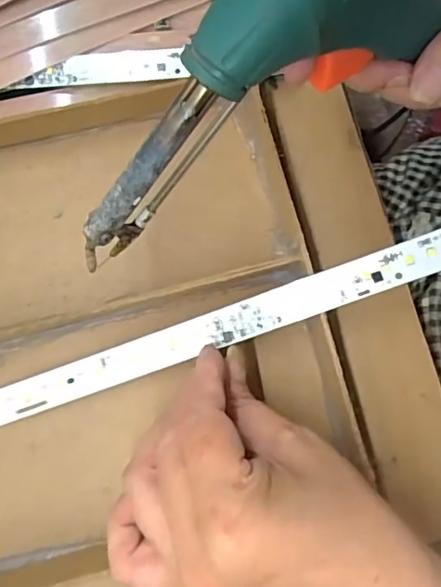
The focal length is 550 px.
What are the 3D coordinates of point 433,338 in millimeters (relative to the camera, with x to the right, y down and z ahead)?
(135, 26, 359)

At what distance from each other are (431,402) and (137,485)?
15.2 centimetres

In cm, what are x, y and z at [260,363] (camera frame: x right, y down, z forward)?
(2.0, 3.4, 29.2)

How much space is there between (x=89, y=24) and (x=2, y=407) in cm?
21.3

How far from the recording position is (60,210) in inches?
11.75

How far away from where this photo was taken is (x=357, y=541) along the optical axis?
0.697 feet

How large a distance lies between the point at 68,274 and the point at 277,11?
0.611 ft

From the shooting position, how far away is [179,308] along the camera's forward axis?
0.966 ft

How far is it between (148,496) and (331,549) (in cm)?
7.6

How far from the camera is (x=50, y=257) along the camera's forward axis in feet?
0.976

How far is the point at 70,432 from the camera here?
0.292m

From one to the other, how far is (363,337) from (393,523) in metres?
0.097

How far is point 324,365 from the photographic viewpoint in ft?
0.941

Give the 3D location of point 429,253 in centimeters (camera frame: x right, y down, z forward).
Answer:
(9.4, -2.0, 24.8)

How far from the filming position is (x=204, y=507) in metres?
0.206

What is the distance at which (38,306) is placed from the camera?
296mm

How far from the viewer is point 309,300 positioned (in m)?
0.262
